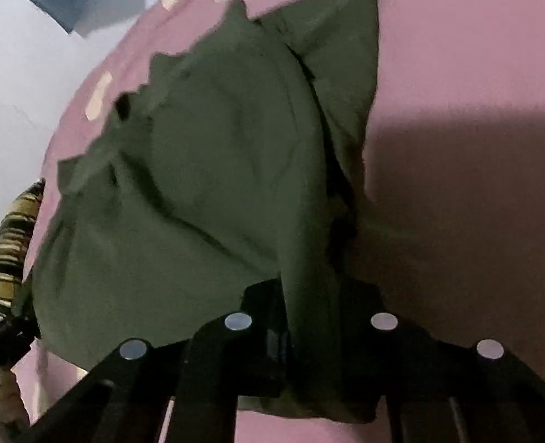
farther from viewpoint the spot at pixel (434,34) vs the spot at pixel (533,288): the spot at pixel (434,34)
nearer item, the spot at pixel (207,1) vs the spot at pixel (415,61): the spot at pixel (415,61)
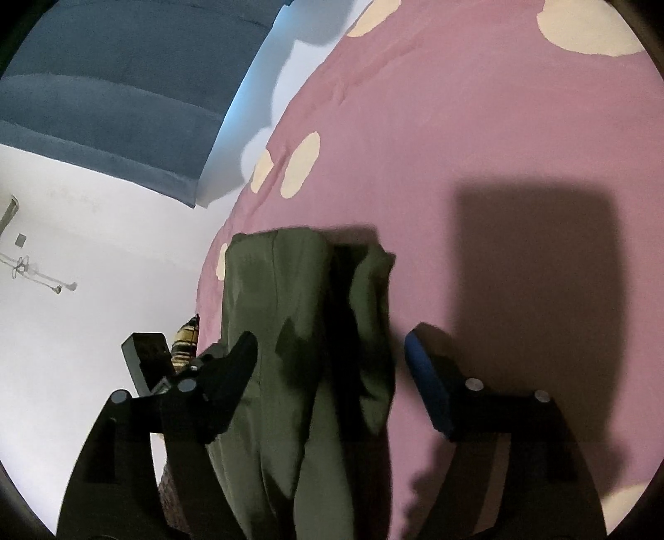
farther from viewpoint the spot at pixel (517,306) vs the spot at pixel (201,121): the spot at pixel (201,121)
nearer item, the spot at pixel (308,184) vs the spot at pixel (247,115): the spot at pixel (308,184)
